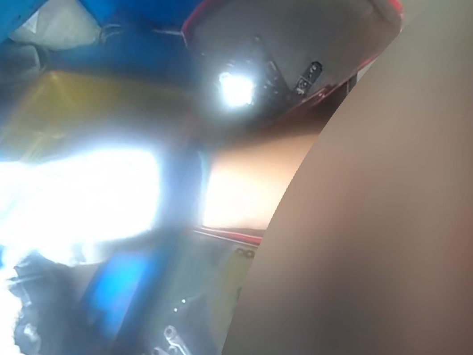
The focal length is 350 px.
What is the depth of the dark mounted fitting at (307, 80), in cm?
54.2
